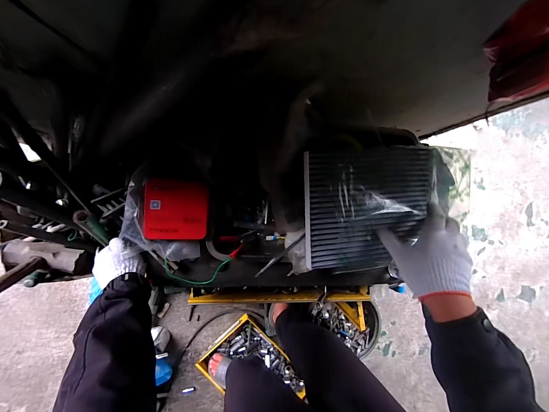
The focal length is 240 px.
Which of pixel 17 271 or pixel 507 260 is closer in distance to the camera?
pixel 17 271

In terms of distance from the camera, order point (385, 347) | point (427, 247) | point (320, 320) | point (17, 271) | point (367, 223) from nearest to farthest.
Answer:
1. point (427, 247)
2. point (367, 223)
3. point (17, 271)
4. point (320, 320)
5. point (385, 347)

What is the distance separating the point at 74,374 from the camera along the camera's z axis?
0.279m

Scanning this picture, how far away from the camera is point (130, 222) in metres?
0.421

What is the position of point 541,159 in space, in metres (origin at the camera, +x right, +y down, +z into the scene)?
(1.795, -0.315, 1.591)

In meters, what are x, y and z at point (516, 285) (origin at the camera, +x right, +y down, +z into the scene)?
(1.488, 0.486, 1.456)

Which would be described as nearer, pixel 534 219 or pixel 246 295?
pixel 246 295

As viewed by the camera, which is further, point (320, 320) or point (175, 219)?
point (320, 320)

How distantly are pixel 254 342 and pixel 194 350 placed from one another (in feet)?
0.951

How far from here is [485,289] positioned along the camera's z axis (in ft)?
4.716

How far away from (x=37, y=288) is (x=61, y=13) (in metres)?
1.233

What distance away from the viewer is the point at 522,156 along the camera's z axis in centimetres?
156.3

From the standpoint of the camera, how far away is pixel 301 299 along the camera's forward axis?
2.210 ft

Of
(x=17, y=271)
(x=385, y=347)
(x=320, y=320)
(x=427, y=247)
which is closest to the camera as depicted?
(x=427, y=247)

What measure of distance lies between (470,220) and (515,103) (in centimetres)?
114.5

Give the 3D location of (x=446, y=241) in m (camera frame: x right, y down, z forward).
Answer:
(0.256, 0.052, 0.353)

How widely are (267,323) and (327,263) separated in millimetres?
908

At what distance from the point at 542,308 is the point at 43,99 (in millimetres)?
2465

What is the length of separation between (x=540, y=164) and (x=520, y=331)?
108.2cm

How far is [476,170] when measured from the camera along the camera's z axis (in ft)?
4.869

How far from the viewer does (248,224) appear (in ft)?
1.612

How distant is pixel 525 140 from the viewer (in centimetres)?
160.0

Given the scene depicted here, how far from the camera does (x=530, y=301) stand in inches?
58.36
